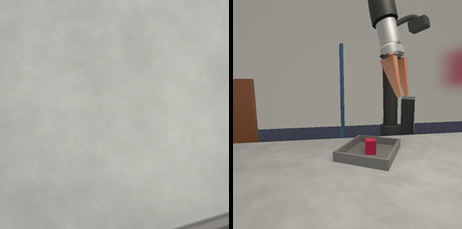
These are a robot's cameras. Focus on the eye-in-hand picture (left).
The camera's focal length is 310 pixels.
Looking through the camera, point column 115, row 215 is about 29.6 centimetres away.
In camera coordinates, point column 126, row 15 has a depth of 35.3 centimetres.
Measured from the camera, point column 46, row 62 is 33.4 centimetres away.
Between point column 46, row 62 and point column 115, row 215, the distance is 17.3 centimetres.
